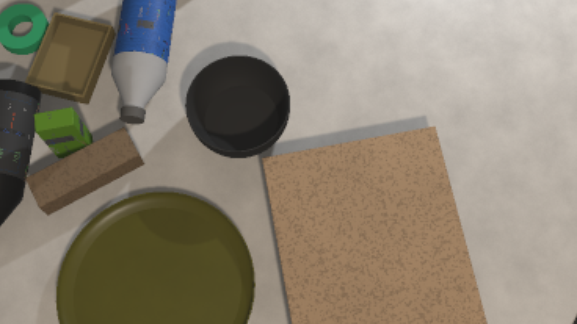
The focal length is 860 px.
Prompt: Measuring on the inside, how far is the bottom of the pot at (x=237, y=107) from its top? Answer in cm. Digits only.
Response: 5.5

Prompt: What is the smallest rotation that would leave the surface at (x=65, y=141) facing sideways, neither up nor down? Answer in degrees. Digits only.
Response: 0

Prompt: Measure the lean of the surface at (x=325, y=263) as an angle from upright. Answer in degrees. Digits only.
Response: 90

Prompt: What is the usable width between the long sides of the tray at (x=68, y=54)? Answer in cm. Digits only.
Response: 7.3

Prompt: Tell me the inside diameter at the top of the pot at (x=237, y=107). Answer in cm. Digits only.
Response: 12.3

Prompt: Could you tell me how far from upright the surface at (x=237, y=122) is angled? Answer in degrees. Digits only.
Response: 90

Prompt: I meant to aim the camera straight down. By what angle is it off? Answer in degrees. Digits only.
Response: 18

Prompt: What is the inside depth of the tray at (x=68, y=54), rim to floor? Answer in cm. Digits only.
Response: 2.1

